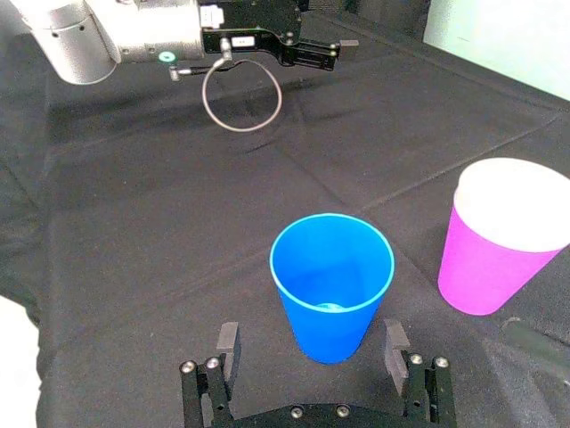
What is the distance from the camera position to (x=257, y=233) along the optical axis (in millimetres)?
309

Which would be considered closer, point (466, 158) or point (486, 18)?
point (466, 158)

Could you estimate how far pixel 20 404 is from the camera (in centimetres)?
64.0

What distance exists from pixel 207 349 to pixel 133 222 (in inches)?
6.06

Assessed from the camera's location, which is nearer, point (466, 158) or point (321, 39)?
point (466, 158)

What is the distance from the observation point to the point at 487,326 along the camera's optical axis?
9.26 inches

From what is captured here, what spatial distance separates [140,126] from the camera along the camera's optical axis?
17.74 inches

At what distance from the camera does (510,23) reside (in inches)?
28.27

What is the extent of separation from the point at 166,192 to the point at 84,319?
144 millimetres

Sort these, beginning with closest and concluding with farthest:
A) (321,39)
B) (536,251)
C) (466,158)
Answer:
(536,251) < (466,158) < (321,39)

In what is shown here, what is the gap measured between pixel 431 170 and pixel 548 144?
0.456ft

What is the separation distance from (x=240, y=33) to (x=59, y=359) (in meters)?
0.31

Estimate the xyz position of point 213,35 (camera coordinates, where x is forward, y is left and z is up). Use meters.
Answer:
(0.326, 0.070, 0.173)

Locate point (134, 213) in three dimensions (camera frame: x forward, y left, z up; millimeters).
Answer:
(335, 148, 6)

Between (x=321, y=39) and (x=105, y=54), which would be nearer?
(x=105, y=54)

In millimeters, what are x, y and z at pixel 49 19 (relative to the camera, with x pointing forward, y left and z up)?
(281, 193, 162)

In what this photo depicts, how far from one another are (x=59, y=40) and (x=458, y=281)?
1.201ft

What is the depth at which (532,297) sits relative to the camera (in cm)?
24.9

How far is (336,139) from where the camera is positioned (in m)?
0.40

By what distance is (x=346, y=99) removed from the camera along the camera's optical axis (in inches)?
18.52

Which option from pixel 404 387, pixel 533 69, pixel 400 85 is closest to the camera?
pixel 404 387

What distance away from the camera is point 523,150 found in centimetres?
37.0

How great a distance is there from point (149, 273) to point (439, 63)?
0.51 metres
